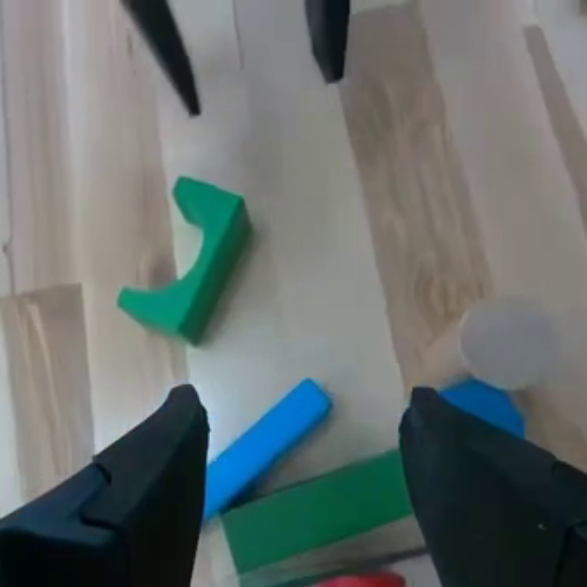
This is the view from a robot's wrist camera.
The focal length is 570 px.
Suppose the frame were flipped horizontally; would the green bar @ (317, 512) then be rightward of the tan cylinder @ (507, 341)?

yes

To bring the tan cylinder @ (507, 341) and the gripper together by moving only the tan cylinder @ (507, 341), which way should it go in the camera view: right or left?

left

